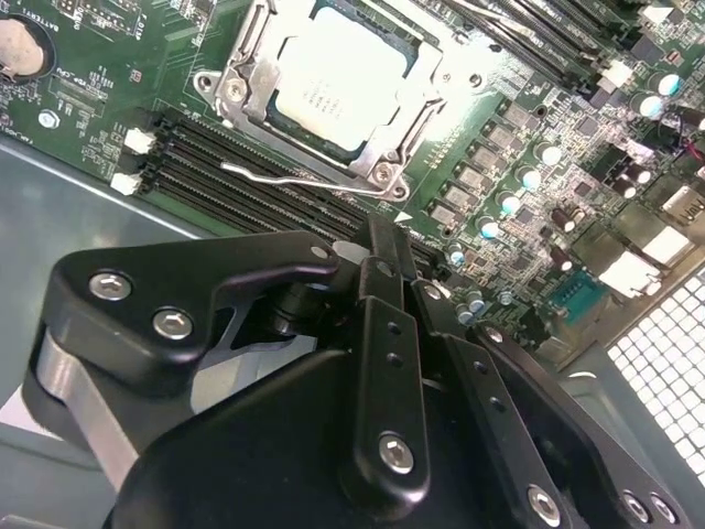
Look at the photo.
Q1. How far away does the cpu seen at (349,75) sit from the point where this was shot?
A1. About 170 mm.

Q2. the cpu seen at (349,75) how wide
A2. About 49 mm.

